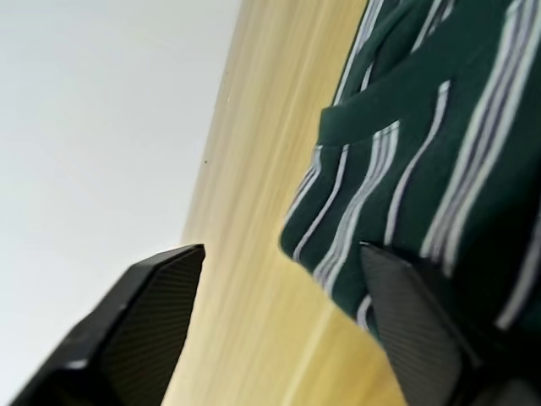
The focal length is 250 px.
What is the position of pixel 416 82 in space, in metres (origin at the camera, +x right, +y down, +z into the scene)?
(0.058, -0.056, 0.105)

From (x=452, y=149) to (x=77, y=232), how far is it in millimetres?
559

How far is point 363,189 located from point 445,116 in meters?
0.04

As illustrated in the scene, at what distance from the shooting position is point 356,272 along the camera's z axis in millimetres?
110

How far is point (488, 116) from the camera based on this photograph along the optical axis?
0.08 metres

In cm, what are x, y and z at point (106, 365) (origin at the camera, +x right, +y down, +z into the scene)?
(-3.0, 2.7, 4.6)

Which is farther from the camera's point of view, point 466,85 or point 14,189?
point 14,189

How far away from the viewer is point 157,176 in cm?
47.6

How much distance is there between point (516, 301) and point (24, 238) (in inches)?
24.01

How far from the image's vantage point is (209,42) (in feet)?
1.40

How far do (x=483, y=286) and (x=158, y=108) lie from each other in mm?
494

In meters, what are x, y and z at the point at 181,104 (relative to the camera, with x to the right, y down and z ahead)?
(-0.163, -0.200, 0.448)

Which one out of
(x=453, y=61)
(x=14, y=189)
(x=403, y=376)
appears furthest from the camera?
(x=14, y=189)

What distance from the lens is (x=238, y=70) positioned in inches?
15.12

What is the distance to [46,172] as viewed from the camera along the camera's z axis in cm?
41.0

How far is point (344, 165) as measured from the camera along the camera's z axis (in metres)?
0.13

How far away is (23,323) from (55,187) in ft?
0.92

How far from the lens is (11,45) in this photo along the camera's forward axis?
1.130ft

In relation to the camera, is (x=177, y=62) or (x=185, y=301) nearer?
(x=185, y=301)

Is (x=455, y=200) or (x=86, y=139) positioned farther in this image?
(x=86, y=139)

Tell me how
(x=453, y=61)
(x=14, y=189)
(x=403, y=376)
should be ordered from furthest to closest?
(x=14, y=189) > (x=453, y=61) > (x=403, y=376)

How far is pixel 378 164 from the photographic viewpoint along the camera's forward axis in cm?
11.1

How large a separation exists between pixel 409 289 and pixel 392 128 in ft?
0.25
